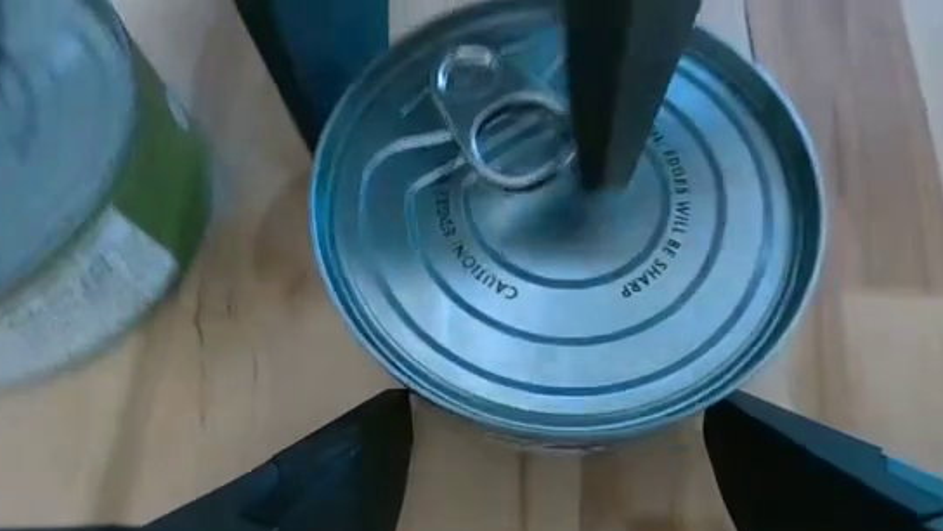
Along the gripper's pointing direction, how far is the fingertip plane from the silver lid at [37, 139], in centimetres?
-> 1.0 cm.
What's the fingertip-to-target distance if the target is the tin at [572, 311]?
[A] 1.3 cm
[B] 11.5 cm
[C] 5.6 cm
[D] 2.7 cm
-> [D] 2.7 cm
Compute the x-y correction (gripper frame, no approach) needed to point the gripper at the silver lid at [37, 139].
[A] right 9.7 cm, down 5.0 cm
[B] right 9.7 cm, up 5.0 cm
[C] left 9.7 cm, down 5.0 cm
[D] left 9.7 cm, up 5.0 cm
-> [D] left 9.7 cm, up 5.0 cm
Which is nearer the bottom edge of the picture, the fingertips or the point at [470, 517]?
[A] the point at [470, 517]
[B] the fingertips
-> [A] the point at [470, 517]
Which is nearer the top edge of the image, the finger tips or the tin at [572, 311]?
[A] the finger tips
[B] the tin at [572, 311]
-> [B] the tin at [572, 311]
